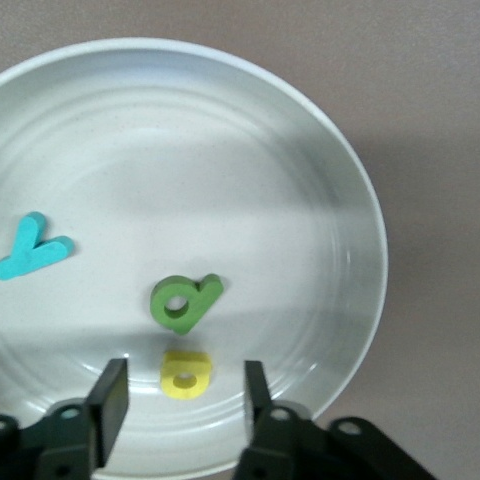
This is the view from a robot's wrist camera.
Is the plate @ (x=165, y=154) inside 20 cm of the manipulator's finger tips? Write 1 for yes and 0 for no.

1

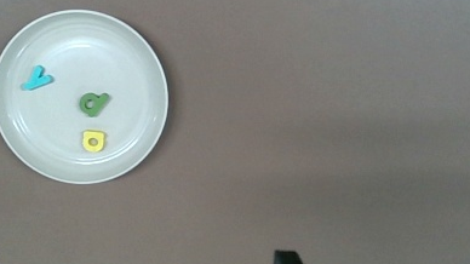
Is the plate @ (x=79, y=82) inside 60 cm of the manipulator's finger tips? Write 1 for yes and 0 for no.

1

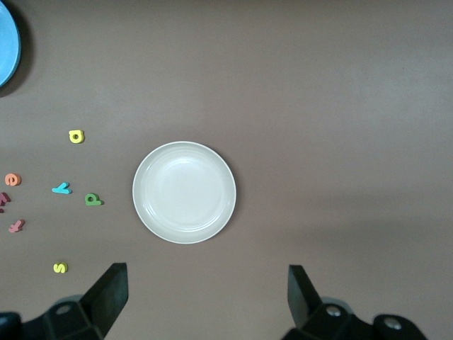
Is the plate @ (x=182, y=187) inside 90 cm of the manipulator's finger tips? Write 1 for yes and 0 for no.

1

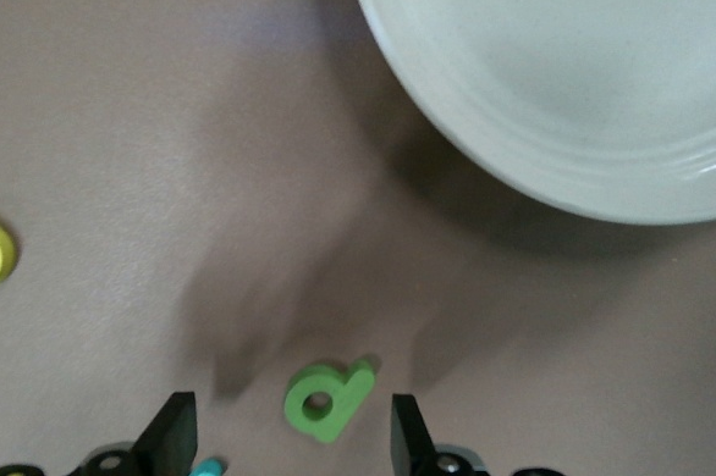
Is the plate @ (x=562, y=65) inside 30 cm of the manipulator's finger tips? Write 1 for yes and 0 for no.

1

